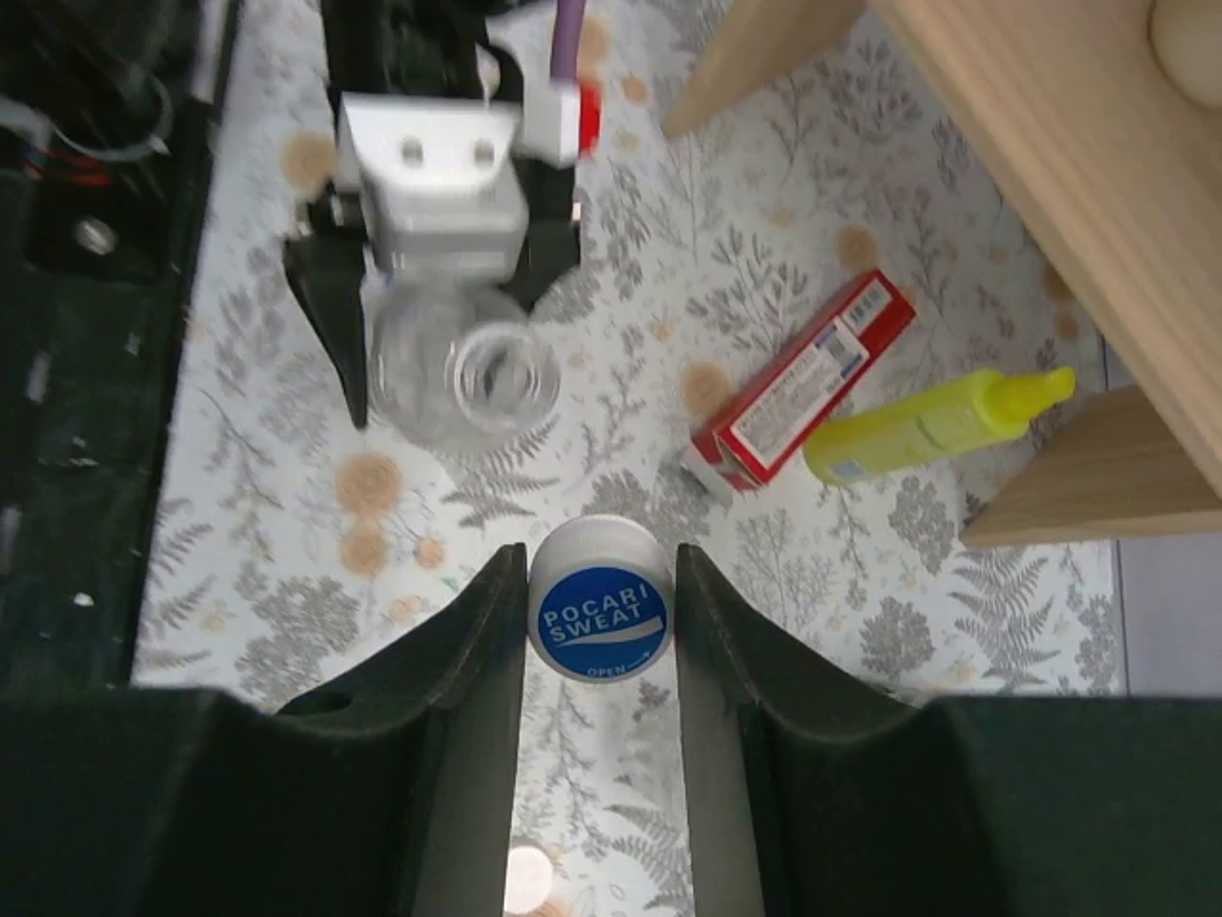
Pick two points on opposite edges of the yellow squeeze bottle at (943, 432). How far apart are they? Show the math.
True size ≈ 4.0 cm
Edge pixels: (932, 391), (950, 455)
Apparent size = √((950 − 932)² + (455 − 391)²) = 66 px
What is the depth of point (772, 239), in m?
0.571
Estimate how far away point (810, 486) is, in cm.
54.7
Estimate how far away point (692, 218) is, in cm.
55.5
